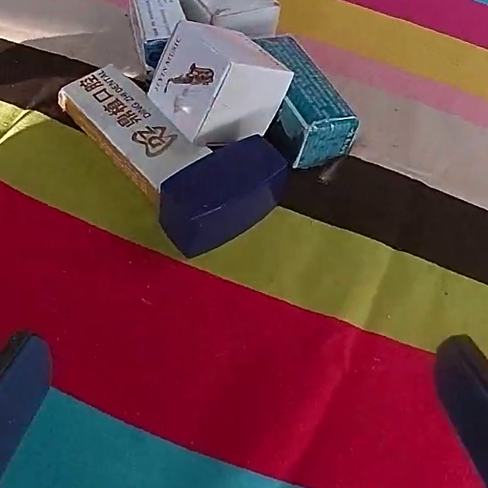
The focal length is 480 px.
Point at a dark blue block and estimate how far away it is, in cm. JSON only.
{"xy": [220, 195], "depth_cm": 17.8}
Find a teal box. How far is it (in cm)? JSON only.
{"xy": [316, 124], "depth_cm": 20.6}
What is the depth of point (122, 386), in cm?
15.8
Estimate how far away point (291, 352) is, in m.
0.174
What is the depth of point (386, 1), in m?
0.306
